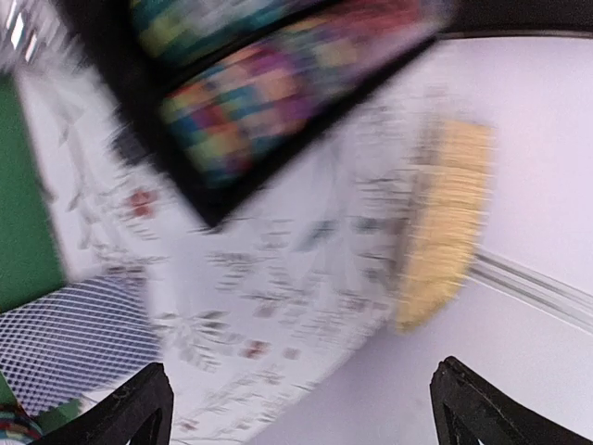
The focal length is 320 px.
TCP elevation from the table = 0.079 m
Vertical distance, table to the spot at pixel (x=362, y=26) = 0.041 m
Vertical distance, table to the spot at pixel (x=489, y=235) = 0.022 m
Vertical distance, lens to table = 0.128 m
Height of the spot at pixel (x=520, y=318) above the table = 0.111 m
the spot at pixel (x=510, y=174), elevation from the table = 0.039 m
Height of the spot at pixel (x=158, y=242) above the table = 0.000 m
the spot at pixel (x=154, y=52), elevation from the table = 0.028 m
